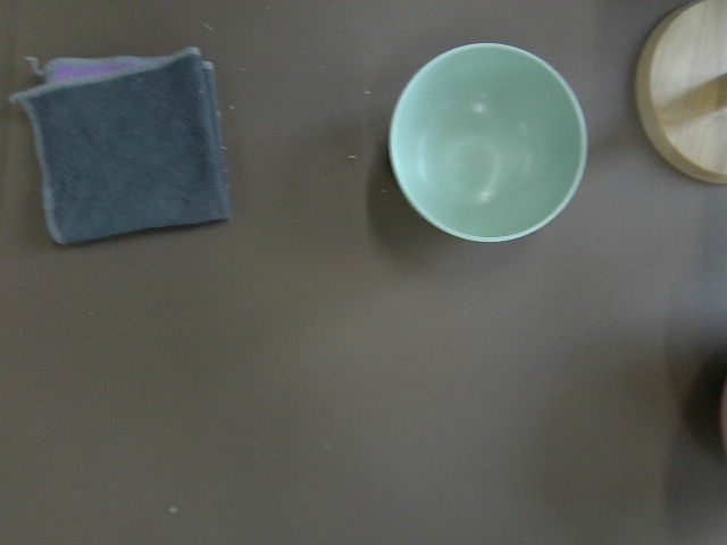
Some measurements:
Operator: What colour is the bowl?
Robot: The bowl is a pale mint green.
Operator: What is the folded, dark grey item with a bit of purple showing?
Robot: A folded cloth
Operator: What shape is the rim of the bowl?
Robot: The rim of the bowl is round.
Operator: What's the range from the camera to the mint-green bowl @ 454,203? In cm, please. Format: JSON
Robot: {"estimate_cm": 39.8}
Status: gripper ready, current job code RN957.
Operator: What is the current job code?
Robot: RN957
Operator: What's the range from the camera to the grey cloth @ 130,142? In cm, please. Format: JSON
Robot: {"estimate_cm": 37.5}
